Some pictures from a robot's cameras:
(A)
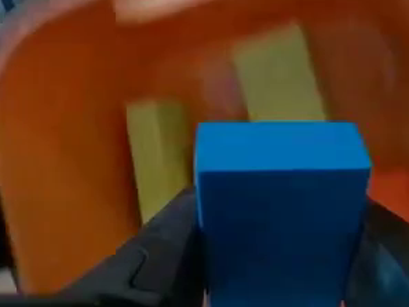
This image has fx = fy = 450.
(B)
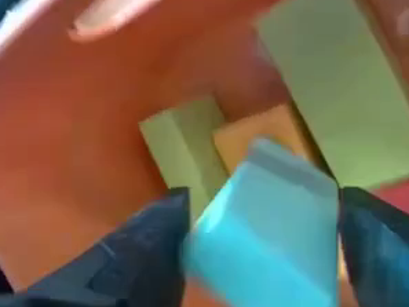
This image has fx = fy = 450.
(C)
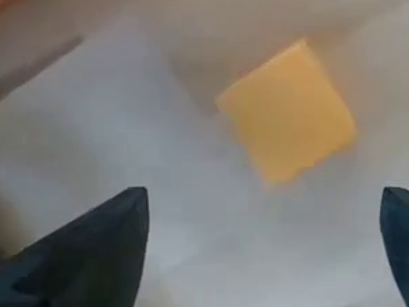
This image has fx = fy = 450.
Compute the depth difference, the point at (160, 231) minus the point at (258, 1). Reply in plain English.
The depth gap between the point at (258, 1) and the farther point at (160, 231) is 1.4 inches.
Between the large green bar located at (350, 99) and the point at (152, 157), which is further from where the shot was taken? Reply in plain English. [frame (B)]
Of the point at (152, 157) and the large green bar located at (350, 99), the one sitting further away is the point at (152, 157).
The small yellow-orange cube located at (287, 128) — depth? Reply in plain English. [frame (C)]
Seen from the camera, the small yellow-orange cube located at (287, 128) lies at a depth of 5.0 inches.
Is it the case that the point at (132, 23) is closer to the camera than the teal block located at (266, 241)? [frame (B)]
nope
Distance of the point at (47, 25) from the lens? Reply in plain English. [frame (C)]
The point at (47, 25) is at a depth of 6.3 inches.
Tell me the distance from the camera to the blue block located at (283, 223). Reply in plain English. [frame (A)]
The depth at the blue block located at (283, 223) is 3.2 inches.
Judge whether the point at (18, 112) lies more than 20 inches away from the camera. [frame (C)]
nope
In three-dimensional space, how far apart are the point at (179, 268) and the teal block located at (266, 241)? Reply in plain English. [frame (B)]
The 3D distance between the point at (179, 268) and the teal block located at (266, 241) comes to 0.7 inches.
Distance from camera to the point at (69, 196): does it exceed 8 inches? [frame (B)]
nope
